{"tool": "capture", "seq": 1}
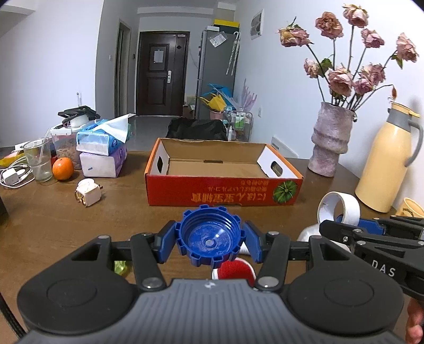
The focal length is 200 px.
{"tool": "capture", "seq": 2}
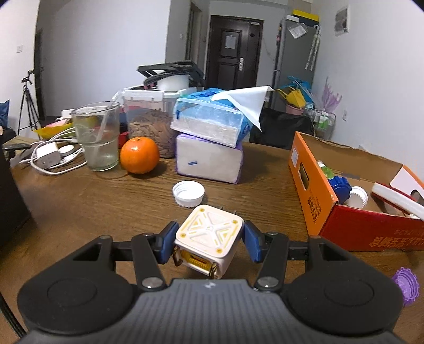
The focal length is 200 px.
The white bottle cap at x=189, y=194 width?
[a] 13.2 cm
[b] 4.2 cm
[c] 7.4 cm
[b] 4.2 cm
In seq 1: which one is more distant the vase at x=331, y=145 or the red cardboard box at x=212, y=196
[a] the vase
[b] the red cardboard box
[a] the vase
